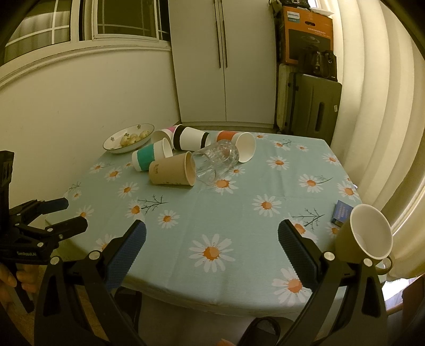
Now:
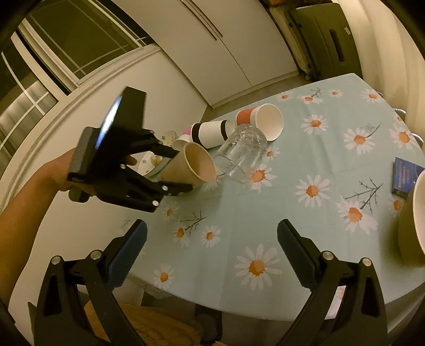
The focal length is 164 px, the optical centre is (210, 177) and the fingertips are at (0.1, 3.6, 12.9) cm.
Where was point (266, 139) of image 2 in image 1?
[239, 159]
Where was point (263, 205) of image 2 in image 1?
[223, 205]
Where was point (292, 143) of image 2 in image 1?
[256, 169]
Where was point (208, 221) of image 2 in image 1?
[168, 206]
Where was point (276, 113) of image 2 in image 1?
[252, 144]
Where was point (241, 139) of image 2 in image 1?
[224, 149]
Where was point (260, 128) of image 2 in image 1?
[238, 148]
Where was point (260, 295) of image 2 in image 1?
[213, 277]
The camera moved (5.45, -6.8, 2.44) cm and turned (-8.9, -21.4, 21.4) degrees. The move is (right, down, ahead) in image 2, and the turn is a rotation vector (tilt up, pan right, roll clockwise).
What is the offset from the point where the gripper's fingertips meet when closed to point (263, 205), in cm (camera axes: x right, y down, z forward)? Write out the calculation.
Match in image 1: (223, 205)
Lens distortion: small
Without the rotation = (223, 205) rotated by (8.9, 21.4, -21.4) degrees = (294, 162)
Parallax in y = 162 − 205 = -43 px
Pixels from centre = 162 − 177 = -15 px
Depth = (focal length × move down − pixels from centre × move ahead) ÷ parallax = (164 × (-6.8) − (-15) × 2.44) ÷ (-43) = (-1115.2 − (-36.6)) ÷ (-43) = -1078.6 ÷ (-43) = 25.1 cm
Right of the camera ≈ 8.5 cm
Down from the camera ≈ 4.6 cm
Offset = (right, down, depth) − fingertips = (8.5, 4.6, 25.1) − (0.1, 3.6, 12.9) = (8.4, 1.0, 12.2) cm
Would closing now pinch that exact spot? no
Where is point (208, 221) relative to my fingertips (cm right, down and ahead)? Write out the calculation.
Match in image 1: (168, 206)
Lens distortion: small
Without the rotation = (168, 206) rotated by (8.9, 21.4, -21.4) degrees = (238, 182)
Parallax in y = 182 − 221 = -39 px
Pixels from centre = 182 − 177 = 5 px
Depth = (focal length × move down − pixels from centre × move ahead) ÷ parallax = (164 × (-6.8) − 5 × 2.44) ÷ (-39) = (-1115.2 − 12.2) ÷ (-39) = -1127.4 ÷ (-39) = 28.9 cm
Right of the camera ≈ -0.3 cm
Down from the camera ≈ 8.0 cm
Offset = (right, down, depth) − fingertips = (-0.3, 8.0, 28.9) − (0.1, 3.6, 12.9) = (-0.4, 4.4, 16.0) cm
Would closing now pinch that exact spot? no
